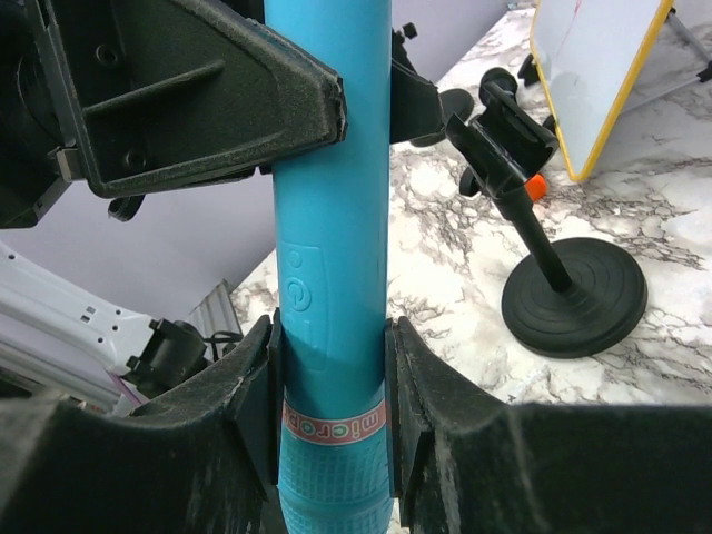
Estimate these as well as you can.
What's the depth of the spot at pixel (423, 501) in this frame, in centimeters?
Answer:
About 7.1 cm.
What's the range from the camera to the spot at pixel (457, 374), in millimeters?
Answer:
Estimated at 93 mm.
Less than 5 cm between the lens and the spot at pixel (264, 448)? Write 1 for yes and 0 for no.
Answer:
0
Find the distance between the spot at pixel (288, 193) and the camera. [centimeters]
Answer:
The camera is 11.4 cm from the spot at pixel (288, 193).
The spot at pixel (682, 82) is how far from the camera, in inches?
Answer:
16.8 in, roughly.
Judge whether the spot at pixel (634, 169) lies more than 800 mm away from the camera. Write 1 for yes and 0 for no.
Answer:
0
